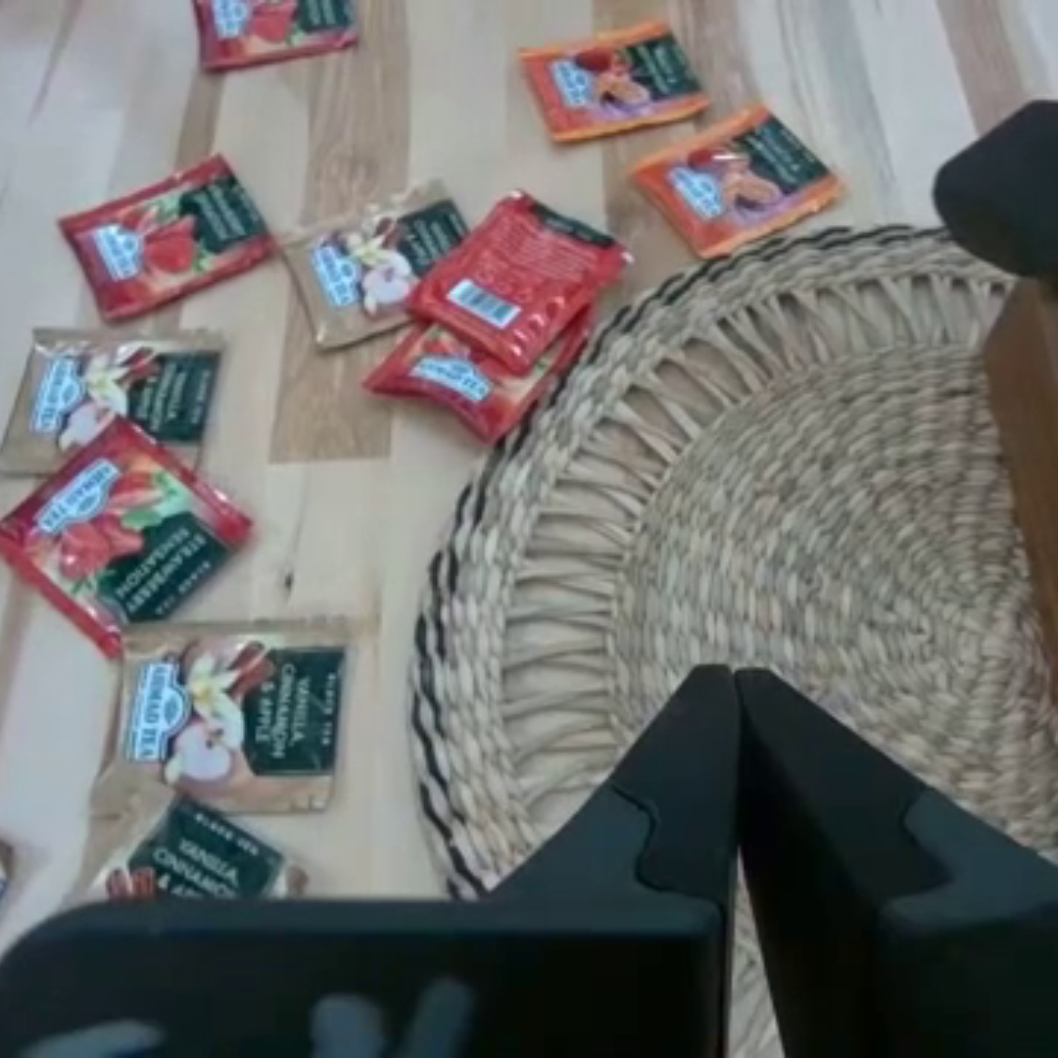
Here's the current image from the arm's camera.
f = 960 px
(1) If the arm must grab whichever item is horizontally nearer the left edge of the image, which does it take, the orange peach tea sachet at (739,180) or the red tea sachet at (177,236)?
Solution: the red tea sachet
(2) After rotating the image 360 degrees, does the red tea sachet at (177,236) appear to the left of the orange peach tea sachet at (739,180)?
Solution: yes
